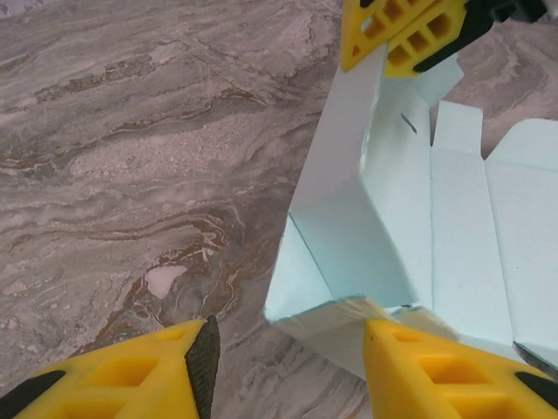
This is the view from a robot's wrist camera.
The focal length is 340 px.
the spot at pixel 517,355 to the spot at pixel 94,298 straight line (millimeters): 213
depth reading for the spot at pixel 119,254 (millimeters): 195
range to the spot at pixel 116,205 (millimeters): 220
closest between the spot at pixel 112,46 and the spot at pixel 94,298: spot at pixel 94,298
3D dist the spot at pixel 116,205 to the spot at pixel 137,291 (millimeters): 69
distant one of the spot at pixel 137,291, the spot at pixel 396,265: spot at pixel 137,291
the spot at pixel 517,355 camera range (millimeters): 164
